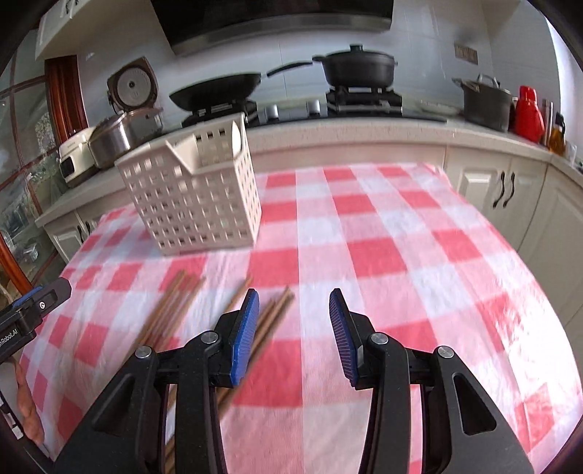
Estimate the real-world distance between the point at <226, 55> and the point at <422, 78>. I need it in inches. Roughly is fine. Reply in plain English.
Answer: The distance of the point at <226, 55> from the point at <422, 78> is about 36 in.
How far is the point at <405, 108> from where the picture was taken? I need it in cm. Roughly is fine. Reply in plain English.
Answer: The range from the camera to the point at <405, 108> is 62 cm.
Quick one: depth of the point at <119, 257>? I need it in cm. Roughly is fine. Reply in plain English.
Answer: The point at <119, 257> has a depth from the camera of 30 cm.
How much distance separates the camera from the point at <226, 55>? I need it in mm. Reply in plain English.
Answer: Along the camera's viewing axis, the point at <226, 55> is 691 mm out.
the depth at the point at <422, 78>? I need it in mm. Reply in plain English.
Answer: In camera coordinates, the point at <422, 78> has a depth of 734 mm.
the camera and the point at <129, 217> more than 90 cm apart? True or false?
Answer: False
